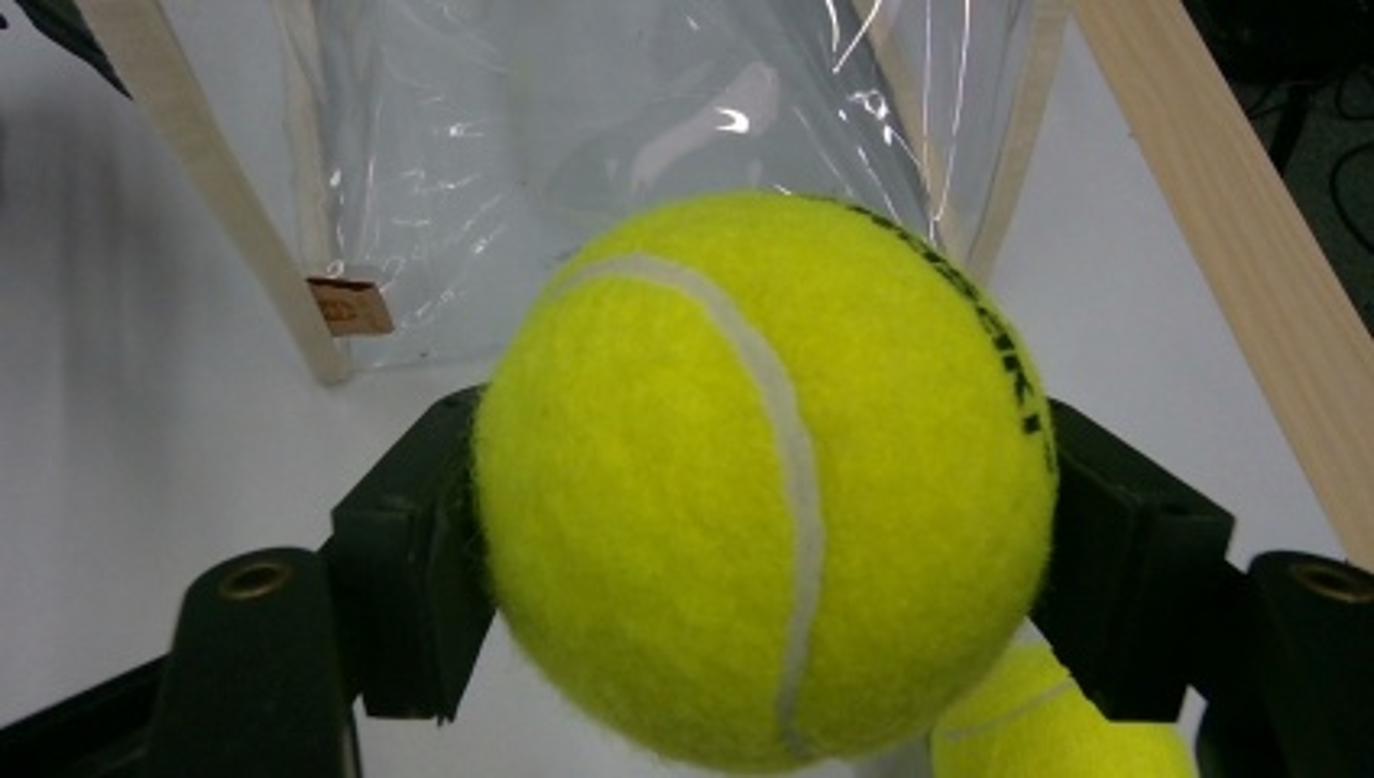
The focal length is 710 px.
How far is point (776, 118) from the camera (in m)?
0.299
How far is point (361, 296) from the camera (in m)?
0.195
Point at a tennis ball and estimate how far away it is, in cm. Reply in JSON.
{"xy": [766, 455], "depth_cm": 5.9}
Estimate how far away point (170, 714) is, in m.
0.049
